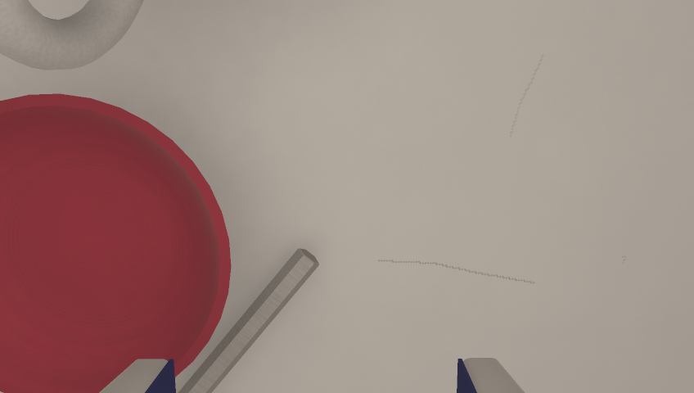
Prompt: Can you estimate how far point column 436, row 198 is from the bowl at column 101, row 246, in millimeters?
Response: Just about 104 millimeters.

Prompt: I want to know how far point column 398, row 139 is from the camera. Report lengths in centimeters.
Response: It's roughly 14.7 centimeters from the lens.

